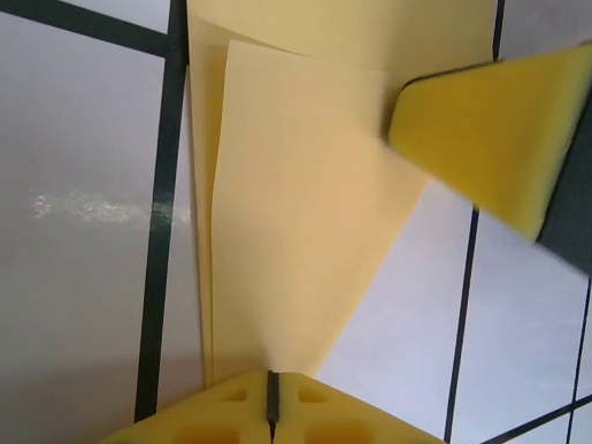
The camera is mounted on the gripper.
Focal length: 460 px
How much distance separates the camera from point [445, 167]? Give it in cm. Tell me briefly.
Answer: Roughly 9.7 centimetres.
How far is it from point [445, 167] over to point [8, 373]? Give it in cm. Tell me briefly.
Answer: It comes to 8.8 centimetres.
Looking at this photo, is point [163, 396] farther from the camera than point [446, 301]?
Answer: no
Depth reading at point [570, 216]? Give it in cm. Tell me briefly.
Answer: 8.4 centimetres or so.
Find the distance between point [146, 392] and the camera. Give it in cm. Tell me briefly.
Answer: The camera is 7.8 centimetres from point [146, 392].
